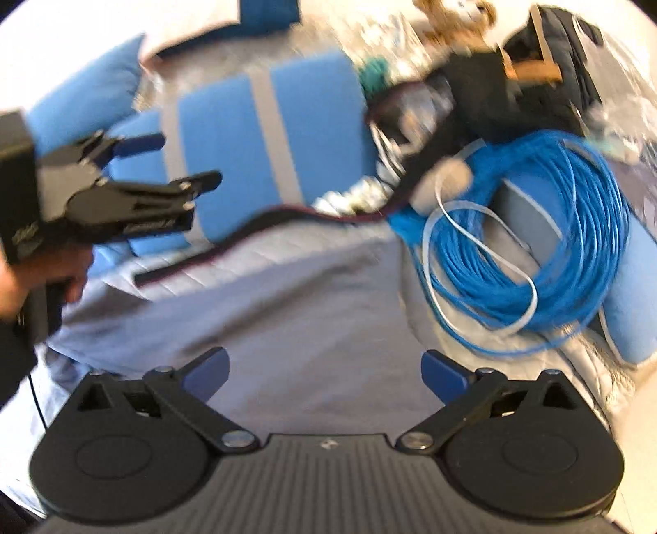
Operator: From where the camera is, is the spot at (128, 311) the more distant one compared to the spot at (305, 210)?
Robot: no
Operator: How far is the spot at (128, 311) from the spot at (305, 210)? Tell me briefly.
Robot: approx 37.8 centimetres
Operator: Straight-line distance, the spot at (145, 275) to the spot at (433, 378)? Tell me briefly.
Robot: About 62.2 centimetres, straight-line.
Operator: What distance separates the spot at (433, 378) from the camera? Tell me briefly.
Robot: 11.2 centimetres, roughly.
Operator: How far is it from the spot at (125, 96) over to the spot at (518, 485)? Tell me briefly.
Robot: Just about 91.6 centimetres.
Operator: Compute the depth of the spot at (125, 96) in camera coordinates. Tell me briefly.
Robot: The camera is 55.7 centimetres from the spot at (125, 96).
